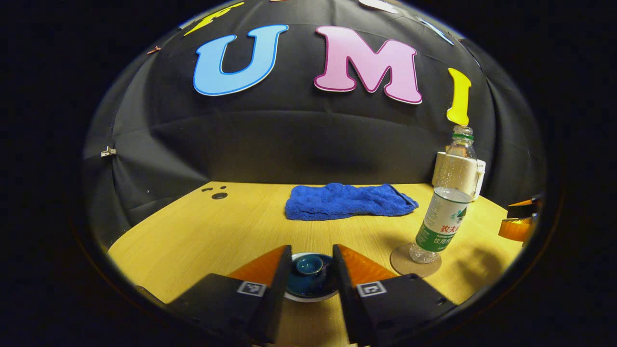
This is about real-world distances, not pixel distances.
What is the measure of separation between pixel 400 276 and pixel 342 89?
452 millimetres

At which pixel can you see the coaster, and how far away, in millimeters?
(402, 262), 163 millimeters

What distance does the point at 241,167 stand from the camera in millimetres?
494

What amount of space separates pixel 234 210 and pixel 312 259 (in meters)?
0.299

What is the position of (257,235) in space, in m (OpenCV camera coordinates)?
(-0.099, 0.132, 0.263)

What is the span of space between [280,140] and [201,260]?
400mm

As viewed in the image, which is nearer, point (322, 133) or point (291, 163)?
point (322, 133)

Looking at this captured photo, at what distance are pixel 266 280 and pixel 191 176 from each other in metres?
0.631

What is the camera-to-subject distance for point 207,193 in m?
0.446

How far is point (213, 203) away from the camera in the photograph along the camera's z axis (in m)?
0.383

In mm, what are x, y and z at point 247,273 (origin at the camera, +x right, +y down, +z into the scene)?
(-43, 77, 78)

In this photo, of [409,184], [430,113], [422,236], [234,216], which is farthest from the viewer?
[409,184]

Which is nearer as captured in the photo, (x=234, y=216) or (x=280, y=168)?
(x=234, y=216)

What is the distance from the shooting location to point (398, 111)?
0.378 meters

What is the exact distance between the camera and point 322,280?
0.364ft

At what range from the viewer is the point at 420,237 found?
163 mm

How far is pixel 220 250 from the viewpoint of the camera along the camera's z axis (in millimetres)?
203

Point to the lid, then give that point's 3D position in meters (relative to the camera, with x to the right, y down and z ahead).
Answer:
(311, 280), at (0.002, 0.111, 0.112)

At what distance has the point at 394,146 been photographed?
0.438 metres
